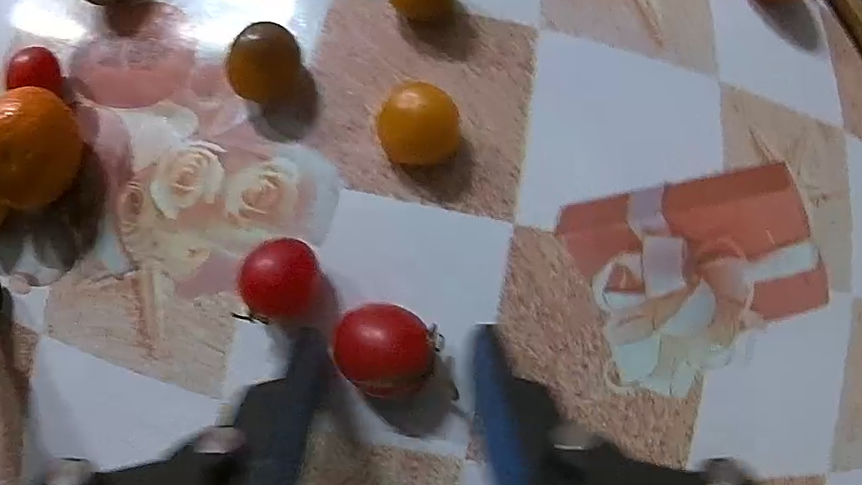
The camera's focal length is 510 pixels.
After rotating the image 180 degrees, is the red cherry tomato located at <279, 275> on the right or left of the orange located at <24, 143>?
left
Passing an item from the spot of the orange located at <24, 143> to the spot of the red cherry tomato located at <279, 275>, which image direction does it move: left or right?
right
Suppose the image is mirrored top-to-bottom; is the red cherry tomato located at <279, 275> then positioned higher in it than the orange located at <24, 143>?
yes
